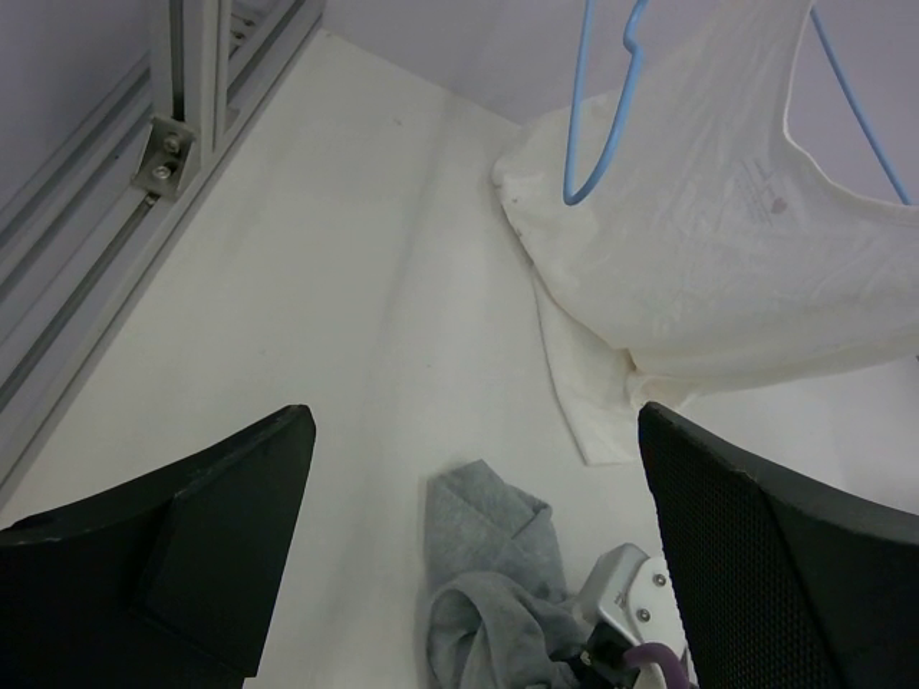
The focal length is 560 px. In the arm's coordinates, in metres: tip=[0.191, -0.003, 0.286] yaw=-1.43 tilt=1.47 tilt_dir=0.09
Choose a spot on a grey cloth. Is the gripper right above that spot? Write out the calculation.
Grey cloth: pixel (503, 627)
Spot straight below the gripper: (300, 594)
Gap right in the image ≈ 0.117 m
Gap up in the image ≈ -0.020 m
Image right, in the arm's axes = (cos(yaw), sin(yaw)) = (cos(-1.43), sin(-1.43)) = (0.140, -0.990)
Image up, in the arm's axes = (-sin(yaw), cos(yaw)) = (0.990, 0.140)
Move = gap right × image right + gap up × image up = 0.117 × (0.140, -0.990) + (-0.020) × (0.990, 0.140) = (-0.003, -0.119) m
New position = tip + move = (0.191, -0.003) + (-0.003, -0.119) = (0.188, -0.122) m
Length of the move = √((-0.003)² + (-0.119)²) = 0.119 m
Lined up (within 0.02 m)? 0.119 ≥ 0.02, so no
